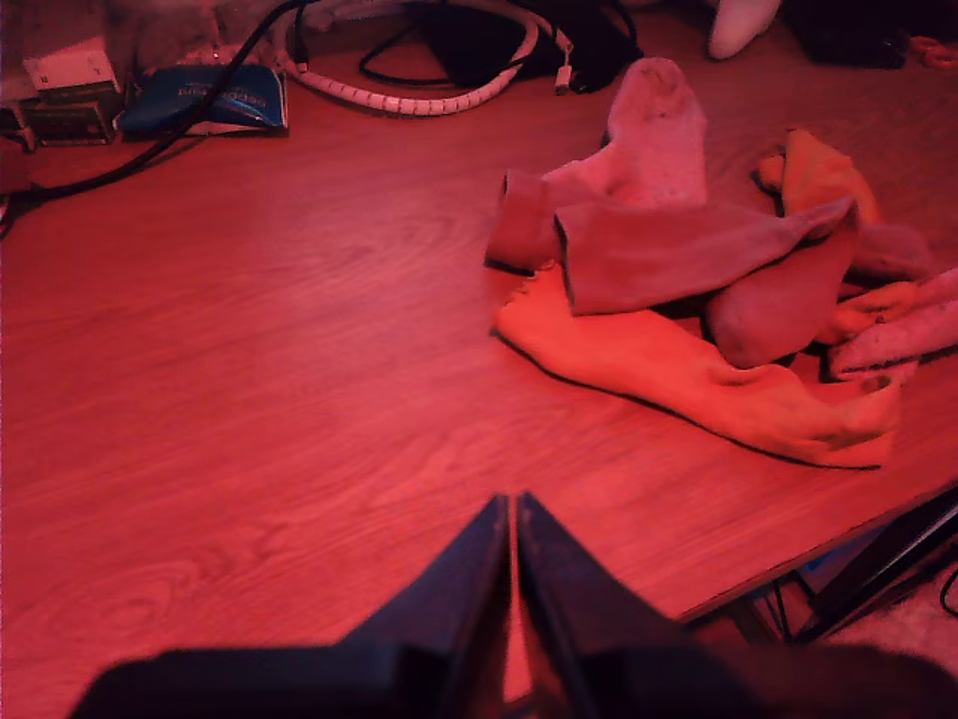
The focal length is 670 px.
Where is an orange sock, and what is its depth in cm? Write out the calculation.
Location: (639, 355)
Edges: (506, 304), (891, 439)
Size in pixels = sqrt((891 - 506)**2 + (439 - 304)**2) = 408 px
Real size ~ 20.4 cm
Depth = focal length * real size / size in pixels = 670 * 20.4 / 408 = 33.5 cm
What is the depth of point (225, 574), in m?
0.292
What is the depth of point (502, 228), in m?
0.411
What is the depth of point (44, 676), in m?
0.264
